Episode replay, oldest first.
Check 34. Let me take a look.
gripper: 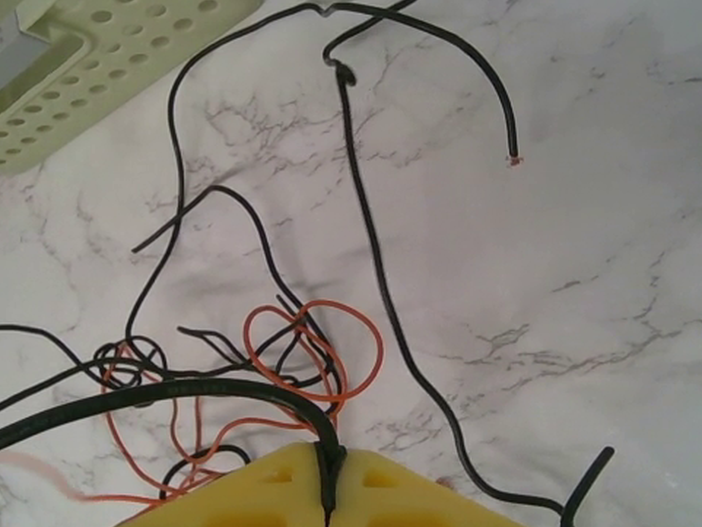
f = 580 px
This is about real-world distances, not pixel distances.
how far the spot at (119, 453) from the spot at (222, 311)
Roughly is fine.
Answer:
98 millimeters
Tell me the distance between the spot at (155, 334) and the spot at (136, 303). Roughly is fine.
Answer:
20 millimeters
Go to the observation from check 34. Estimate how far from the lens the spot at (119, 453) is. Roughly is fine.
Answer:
284 millimeters
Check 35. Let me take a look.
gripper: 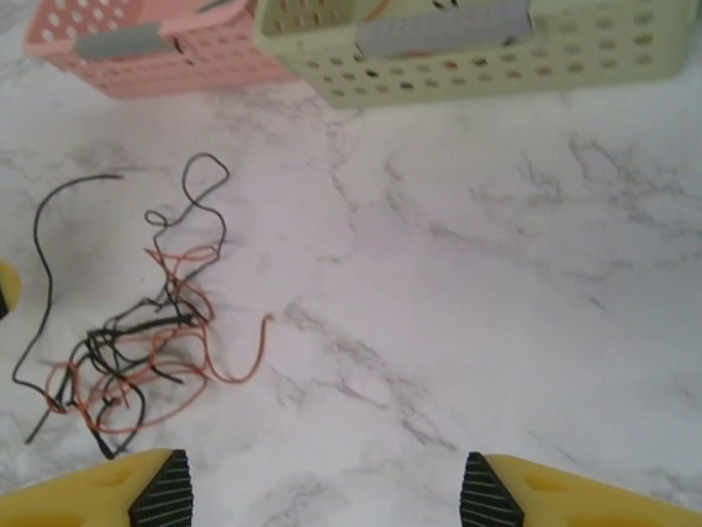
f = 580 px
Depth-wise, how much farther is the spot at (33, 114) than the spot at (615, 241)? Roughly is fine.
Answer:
255 millimeters
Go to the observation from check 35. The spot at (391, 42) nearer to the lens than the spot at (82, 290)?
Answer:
Yes
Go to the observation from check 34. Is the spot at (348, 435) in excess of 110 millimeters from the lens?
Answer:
Yes
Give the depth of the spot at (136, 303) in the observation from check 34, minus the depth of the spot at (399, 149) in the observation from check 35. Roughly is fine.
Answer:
-61 millimeters
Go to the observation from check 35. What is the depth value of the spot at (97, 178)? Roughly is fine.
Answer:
457 millimeters
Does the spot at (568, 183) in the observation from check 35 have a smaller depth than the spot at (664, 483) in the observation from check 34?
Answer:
No
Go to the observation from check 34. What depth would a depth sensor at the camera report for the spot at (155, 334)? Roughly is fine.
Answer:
275 millimeters
